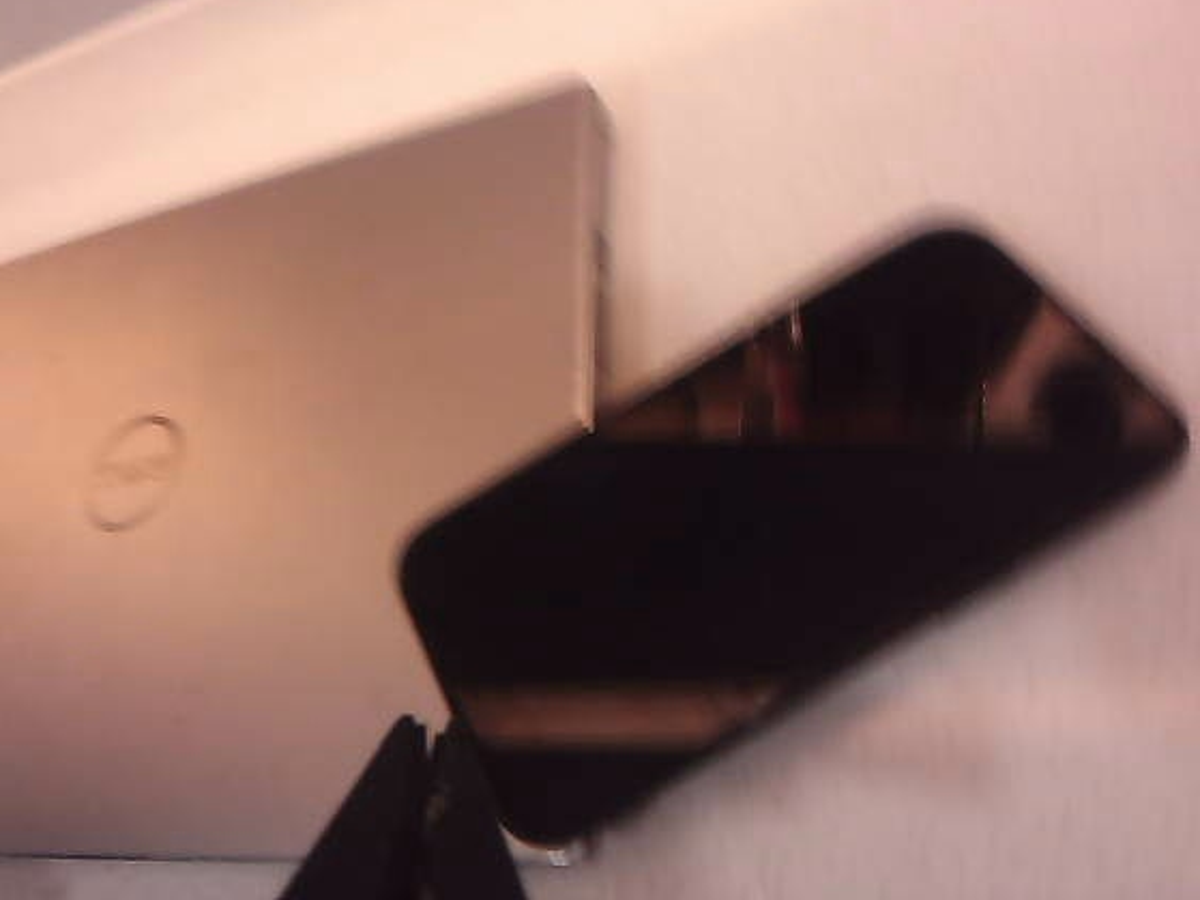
To pick up the black phone, how wide is it across? Use cm. Just the number.
=> 7.8
How long is the black phone, as best you can tell? Use cm. Just the number.
=> 16.6
distance camera the black phone
Use cm. Just the number.
=> 22.2
